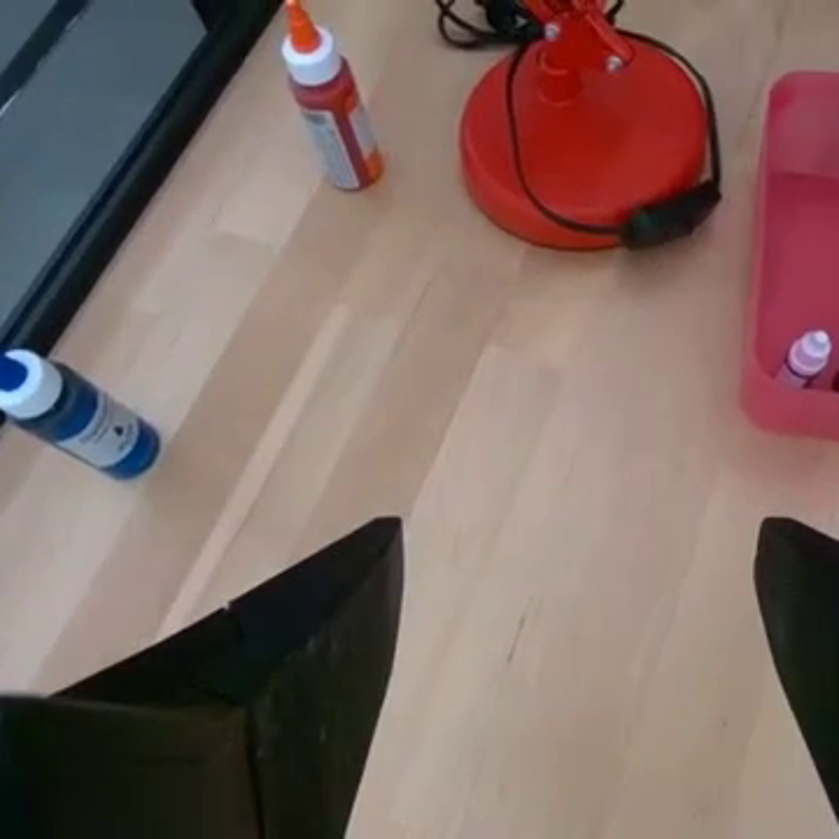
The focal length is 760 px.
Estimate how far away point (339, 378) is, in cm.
41.9
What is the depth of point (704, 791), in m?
0.33
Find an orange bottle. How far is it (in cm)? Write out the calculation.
Location: (327, 99)
Opposite edges: (296, 106), (354, 82)
Apparent size = sqrt((354 - 296)**2 + (106 - 82)**2) = 63 px
Real size ~ 3.4 cm
Distance = focal length * real size / apparent size = 760 * 3.4 / 63 = 41.0 cm
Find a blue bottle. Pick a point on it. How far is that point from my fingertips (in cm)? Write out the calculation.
Where the fingertips would meet: pixel (582, 558), depth ~ 11.0 cm
Blue bottle: pixel (73, 413), depth ~ 34.5 cm
Ahead = object depth - fingertip depth = 34.5 - 11.0 = 23.5 cm
Right of the fingertips ~ -21.2 cm
Down from the fingertips ~ -2.5 cm
Distance = sqrt(ahead**2 + right**2 + down**2) = sqrt(23.5**2 + (-21.2)**2 + (-2.5)**2) = 31.7 cm
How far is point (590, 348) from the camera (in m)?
0.42
